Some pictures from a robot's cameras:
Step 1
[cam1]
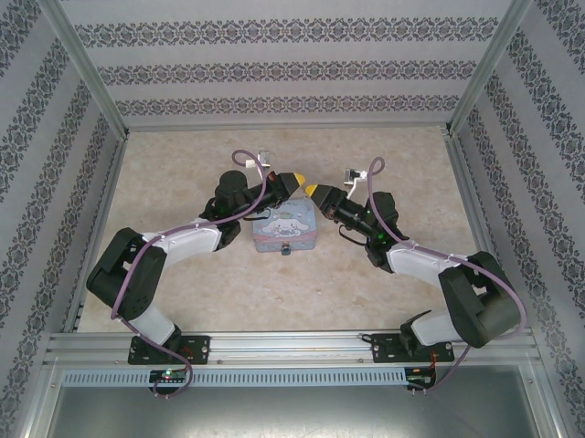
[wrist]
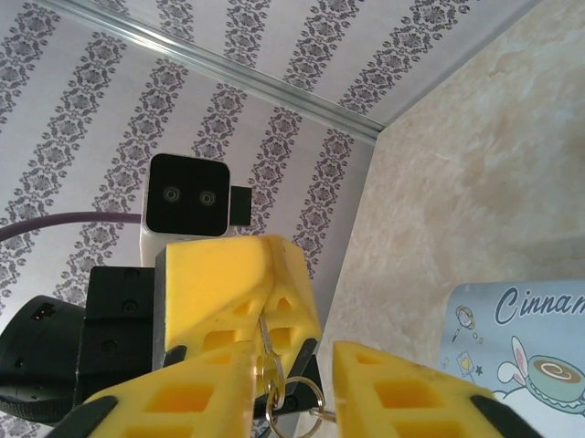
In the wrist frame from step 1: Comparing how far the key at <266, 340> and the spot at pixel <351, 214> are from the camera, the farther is the spot at pixel <351, 214>.
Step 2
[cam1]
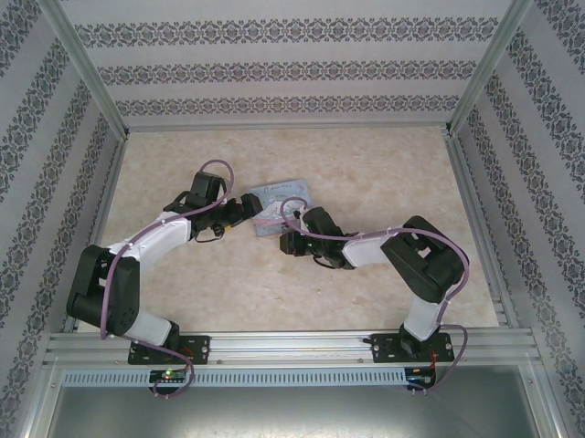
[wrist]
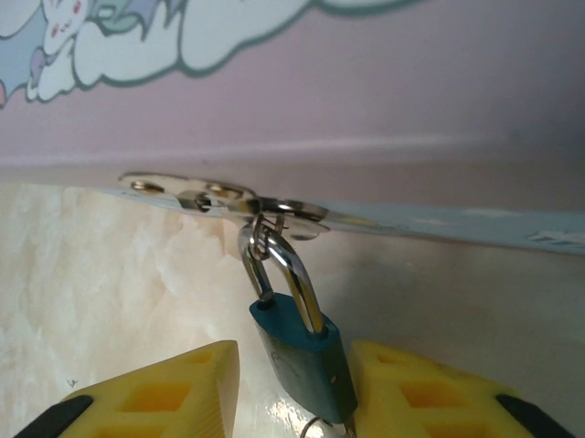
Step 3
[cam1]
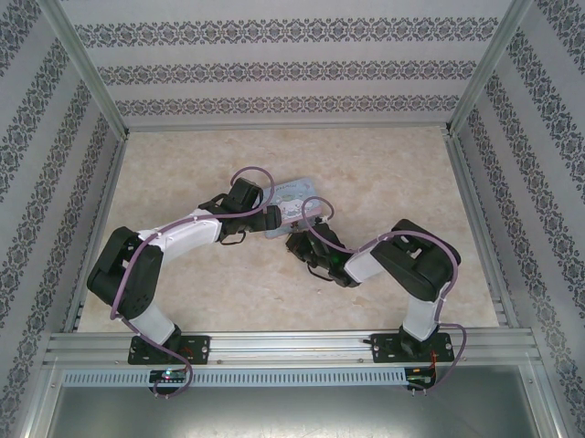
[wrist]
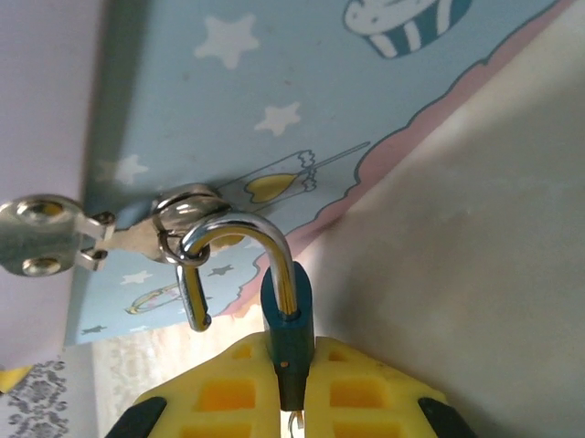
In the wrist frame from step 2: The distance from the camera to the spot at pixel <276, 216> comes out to 62 mm.
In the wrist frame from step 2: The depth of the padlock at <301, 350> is 72 mm.
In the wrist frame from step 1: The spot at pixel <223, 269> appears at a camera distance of 105 mm.
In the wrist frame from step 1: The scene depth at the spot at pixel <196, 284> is 106 mm.
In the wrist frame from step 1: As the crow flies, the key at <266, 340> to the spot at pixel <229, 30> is 724 mm.
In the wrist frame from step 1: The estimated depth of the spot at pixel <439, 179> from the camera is 487 mm.
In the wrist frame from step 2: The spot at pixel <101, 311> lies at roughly 166 mm from the camera.
